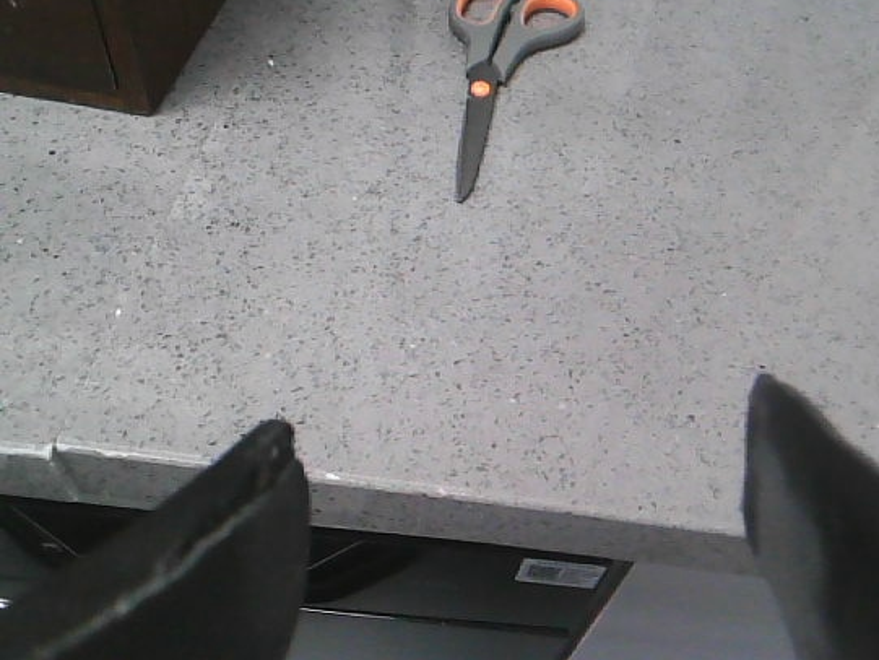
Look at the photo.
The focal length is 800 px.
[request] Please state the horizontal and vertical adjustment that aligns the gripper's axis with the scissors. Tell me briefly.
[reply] 0.2 inches to the left and 1.2 inches up, roughly.
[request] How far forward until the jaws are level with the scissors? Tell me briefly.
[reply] The scissors: 15.2 inches.
